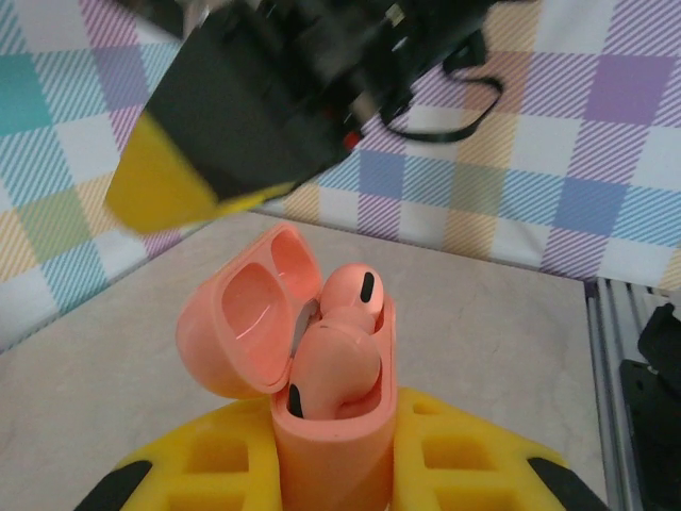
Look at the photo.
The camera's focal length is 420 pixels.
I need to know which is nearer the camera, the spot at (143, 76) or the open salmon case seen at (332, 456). The open salmon case seen at (332, 456)
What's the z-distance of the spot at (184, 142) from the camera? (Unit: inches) 5.1 inches
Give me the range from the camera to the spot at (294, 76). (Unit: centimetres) 14.8 centimetres
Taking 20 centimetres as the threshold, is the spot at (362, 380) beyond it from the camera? No
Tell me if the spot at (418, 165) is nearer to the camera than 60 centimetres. No
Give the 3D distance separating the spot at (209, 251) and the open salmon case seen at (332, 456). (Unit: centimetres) 75.3 centimetres
